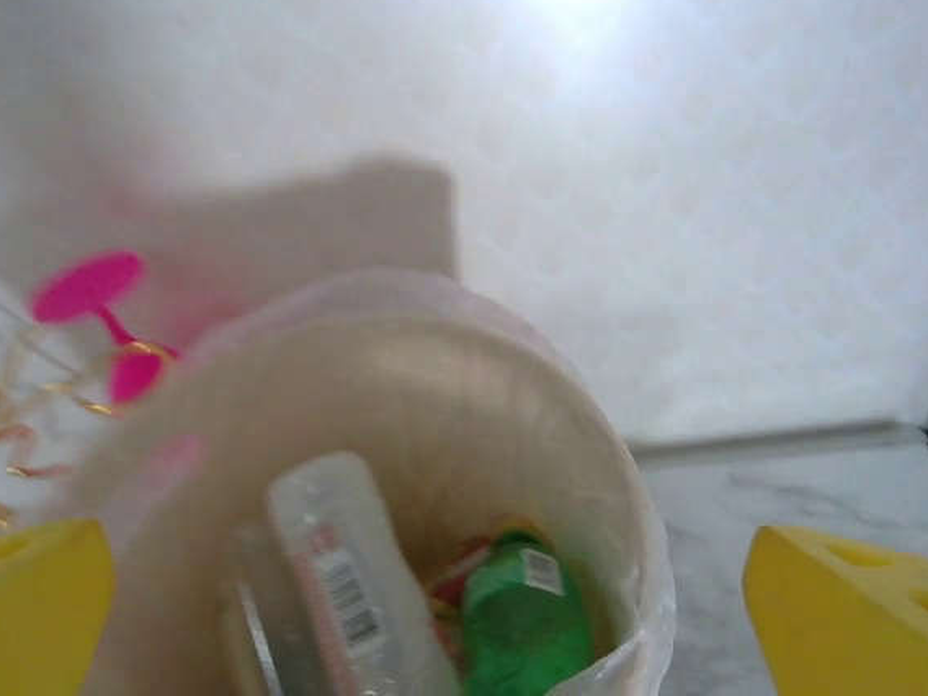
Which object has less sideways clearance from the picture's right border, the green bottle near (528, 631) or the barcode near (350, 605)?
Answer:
the green bottle
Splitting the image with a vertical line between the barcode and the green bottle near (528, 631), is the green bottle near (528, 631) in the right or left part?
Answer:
right
